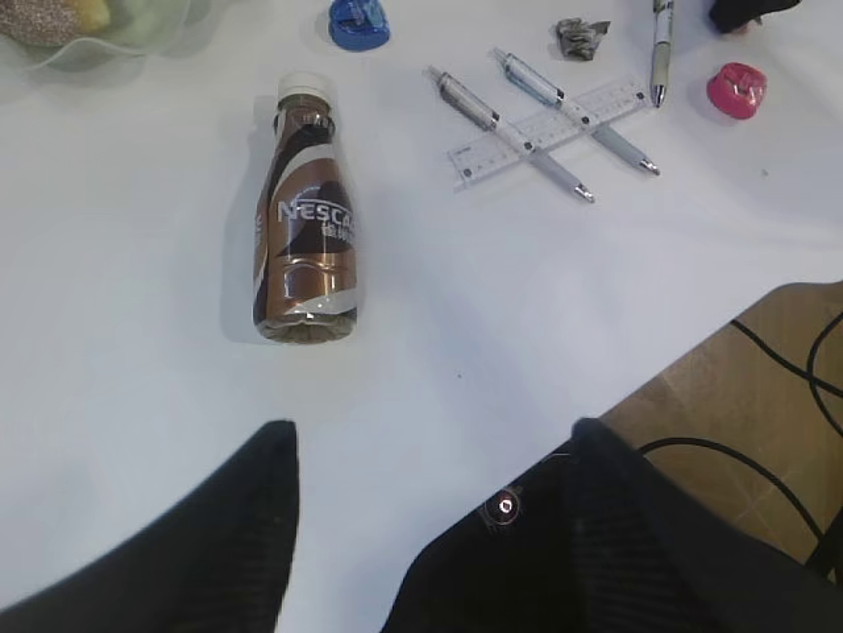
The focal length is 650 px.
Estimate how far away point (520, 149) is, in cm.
44.9
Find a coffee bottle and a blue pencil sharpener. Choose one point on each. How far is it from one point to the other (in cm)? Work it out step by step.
Coffee bottle: pixel (306, 273), depth ~ 34.8 cm
Blue pencil sharpener: pixel (358, 27), depth ~ 44.7 cm
Offset in the image plane ~ 17.3 cm
Depth offset = 44.7 - 34.8 = 9.9 cm
Total distance = sqrt(offset in the image plane**2 + depth offset**2) = sqrt(17.3**2 + 9.9**2) = 19.9 cm
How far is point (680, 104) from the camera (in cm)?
49.4
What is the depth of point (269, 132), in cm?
43.0
